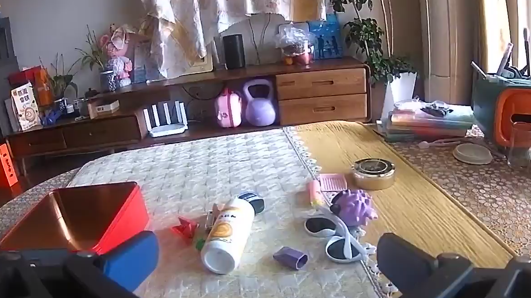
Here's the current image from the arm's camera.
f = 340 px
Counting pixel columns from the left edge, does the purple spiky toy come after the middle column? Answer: yes
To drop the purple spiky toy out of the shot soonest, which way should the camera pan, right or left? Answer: left
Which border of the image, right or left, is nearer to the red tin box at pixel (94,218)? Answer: left
